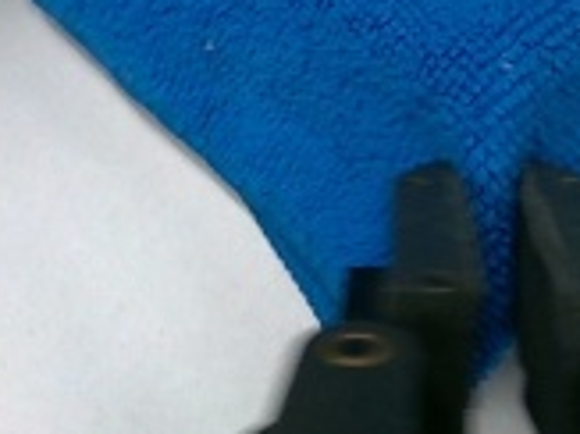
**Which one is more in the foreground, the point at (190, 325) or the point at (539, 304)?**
point at (539, 304)

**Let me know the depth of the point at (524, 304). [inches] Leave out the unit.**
3.4

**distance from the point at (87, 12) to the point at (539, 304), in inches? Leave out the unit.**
4.9

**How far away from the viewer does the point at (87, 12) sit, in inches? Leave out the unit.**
6.7

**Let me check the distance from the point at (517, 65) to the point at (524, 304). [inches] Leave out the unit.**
1.2

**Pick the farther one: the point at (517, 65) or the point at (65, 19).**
point at (65, 19)

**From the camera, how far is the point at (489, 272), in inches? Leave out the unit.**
3.7

